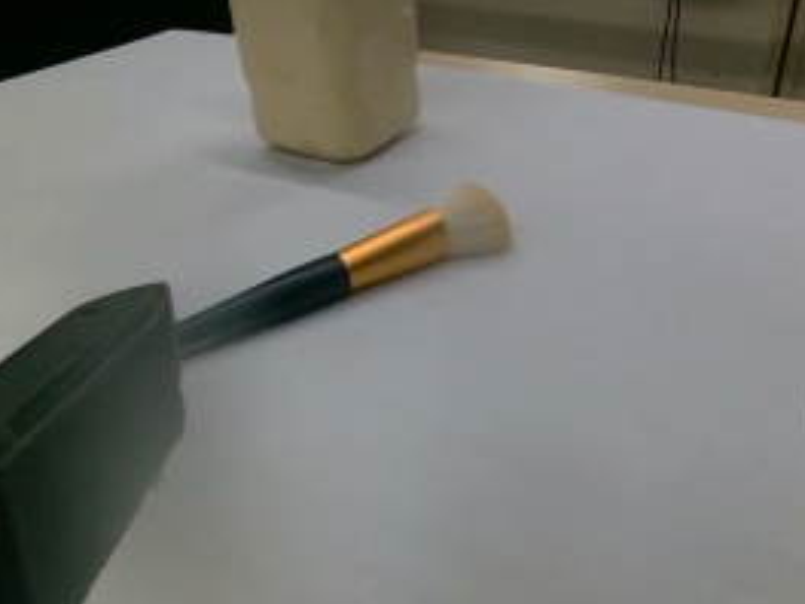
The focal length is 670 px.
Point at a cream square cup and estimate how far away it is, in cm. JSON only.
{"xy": [324, 10], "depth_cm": 32.0}
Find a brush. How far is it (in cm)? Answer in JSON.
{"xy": [458, 227], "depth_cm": 27.5}
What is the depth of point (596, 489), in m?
0.18
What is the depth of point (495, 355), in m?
0.23
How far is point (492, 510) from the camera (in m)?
0.18
